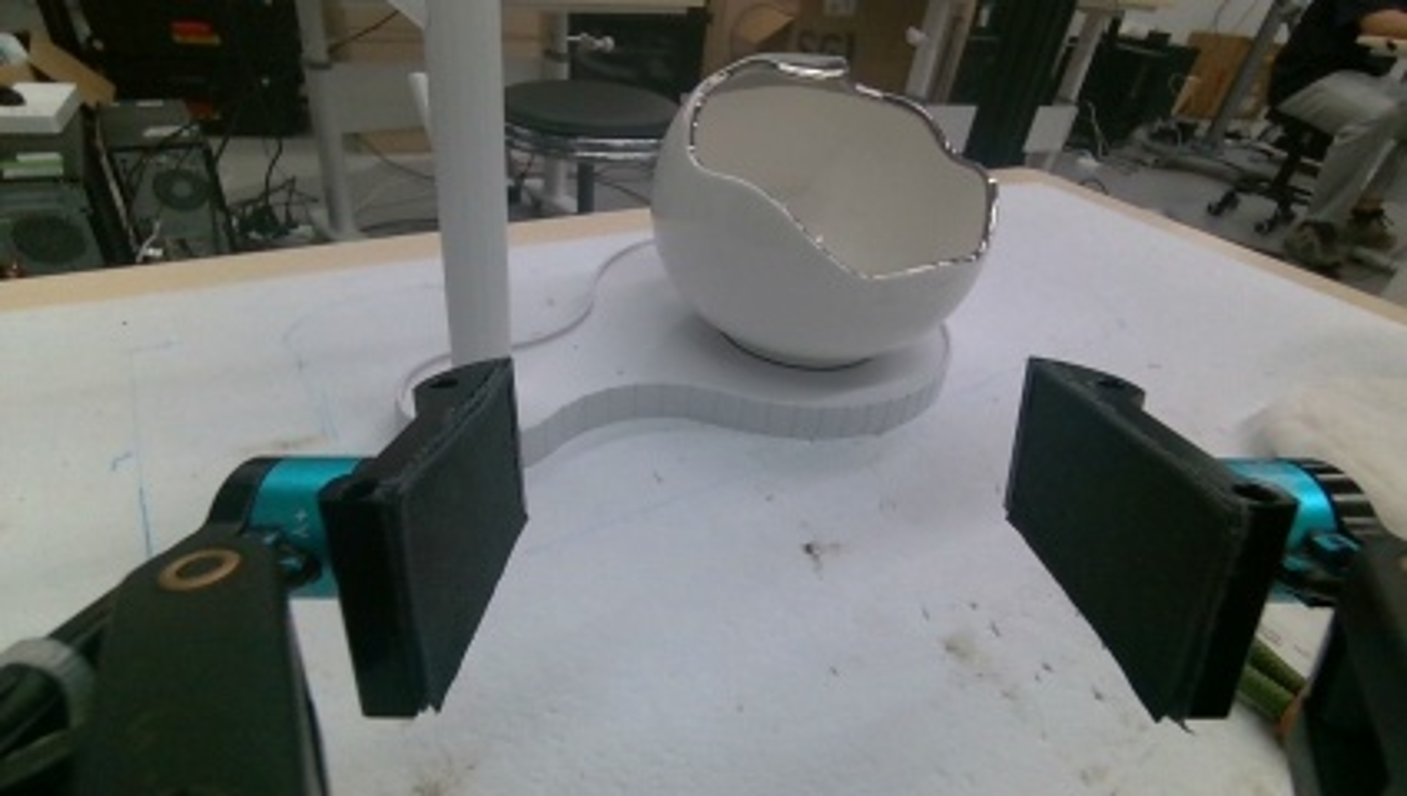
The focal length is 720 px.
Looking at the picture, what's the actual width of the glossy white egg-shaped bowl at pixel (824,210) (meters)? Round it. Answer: 0.12 meters
